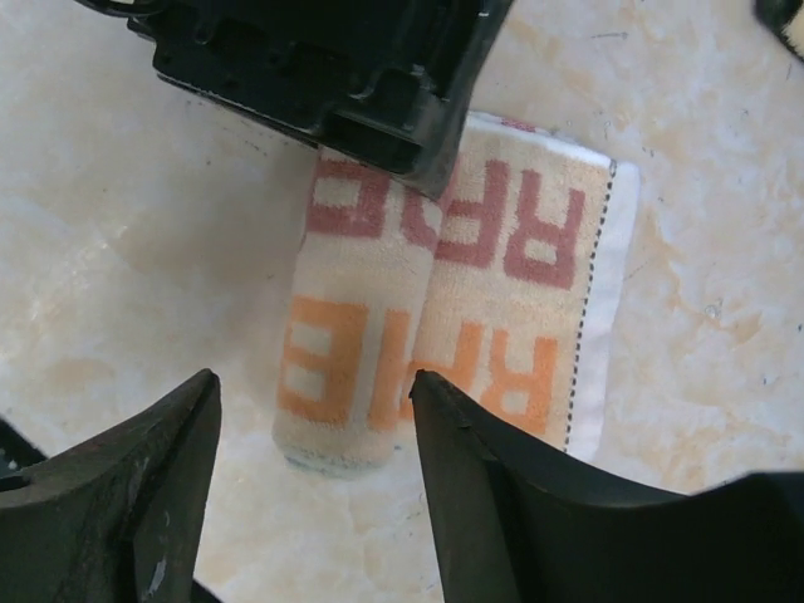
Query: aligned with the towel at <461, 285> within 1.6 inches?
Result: No
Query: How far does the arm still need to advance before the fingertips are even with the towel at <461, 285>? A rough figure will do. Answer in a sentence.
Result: Only counting the approach direction, the towel at <461, 285> is forward of the fingertip plane by 6 centimetres.
